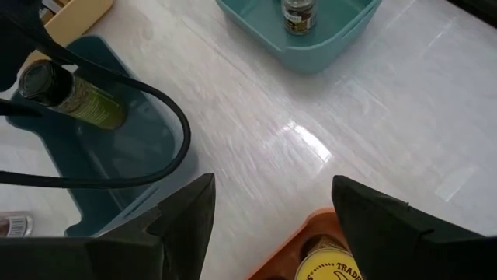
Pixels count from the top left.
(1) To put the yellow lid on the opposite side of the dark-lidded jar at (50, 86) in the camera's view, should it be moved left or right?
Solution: left
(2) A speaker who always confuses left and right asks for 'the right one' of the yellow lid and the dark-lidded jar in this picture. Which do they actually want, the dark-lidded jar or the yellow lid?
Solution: the dark-lidded jar
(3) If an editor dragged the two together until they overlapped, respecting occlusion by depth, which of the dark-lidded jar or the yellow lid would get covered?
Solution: the dark-lidded jar
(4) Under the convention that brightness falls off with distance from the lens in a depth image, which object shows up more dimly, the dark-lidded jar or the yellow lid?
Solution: the dark-lidded jar
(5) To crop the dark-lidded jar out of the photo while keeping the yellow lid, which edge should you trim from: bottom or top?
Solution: top
